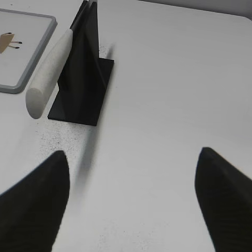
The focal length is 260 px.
Question: distance camera the black knife stand @ <83, 78>
Reply in plain English.
Answer: About 15.7 inches.

Question: Looking at this photo, what's the depth of pixel <229, 235>? Reply in plain English.
Answer: 3.4 inches, roughly.

Question: Looking at this photo, would you say pixel <120, 224> is nearer to the camera than pixel <1, 126>? Yes or no?
Answer: Yes.

